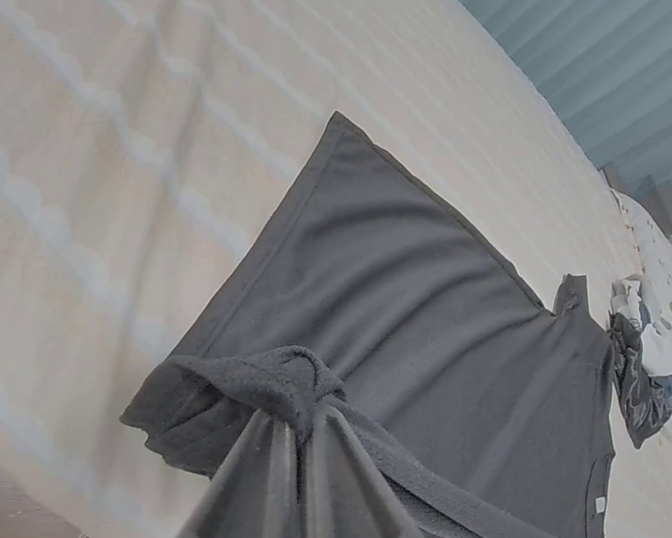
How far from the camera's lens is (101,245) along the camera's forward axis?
16.0 centimetres

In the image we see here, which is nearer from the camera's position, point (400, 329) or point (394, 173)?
point (400, 329)

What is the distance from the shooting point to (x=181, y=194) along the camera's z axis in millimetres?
198

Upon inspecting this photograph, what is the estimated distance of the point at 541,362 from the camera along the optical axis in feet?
1.30

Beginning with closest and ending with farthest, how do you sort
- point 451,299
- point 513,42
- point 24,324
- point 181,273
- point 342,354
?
point 24,324 < point 181,273 < point 342,354 < point 451,299 < point 513,42

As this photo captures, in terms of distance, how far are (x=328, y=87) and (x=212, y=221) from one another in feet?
0.66

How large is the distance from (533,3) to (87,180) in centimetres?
168.8

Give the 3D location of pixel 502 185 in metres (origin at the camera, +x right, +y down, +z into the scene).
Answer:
(0.247, -0.117, 0.505)

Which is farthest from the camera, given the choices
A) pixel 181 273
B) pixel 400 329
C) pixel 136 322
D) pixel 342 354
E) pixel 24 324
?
pixel 400 329

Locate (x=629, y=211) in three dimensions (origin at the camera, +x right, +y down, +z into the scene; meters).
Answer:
(1.148, -0.187, 1.197)

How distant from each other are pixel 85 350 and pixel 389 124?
344mm

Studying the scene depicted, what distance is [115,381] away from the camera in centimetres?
14.9

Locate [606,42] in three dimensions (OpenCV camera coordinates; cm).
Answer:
(114.8, -88.0, 113.0)

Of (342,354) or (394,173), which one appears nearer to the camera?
(342,354)

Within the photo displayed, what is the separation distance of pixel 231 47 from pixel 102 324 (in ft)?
0.80

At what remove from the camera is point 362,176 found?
0.30 m

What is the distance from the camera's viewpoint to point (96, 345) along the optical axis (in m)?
0.15

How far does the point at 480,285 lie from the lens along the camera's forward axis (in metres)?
0.36

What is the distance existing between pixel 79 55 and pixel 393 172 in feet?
0.90

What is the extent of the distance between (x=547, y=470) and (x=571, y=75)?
160.6cm

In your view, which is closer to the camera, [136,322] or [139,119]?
[136,322]

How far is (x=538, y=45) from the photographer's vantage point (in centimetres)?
125.4

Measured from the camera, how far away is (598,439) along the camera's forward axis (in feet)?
1.42
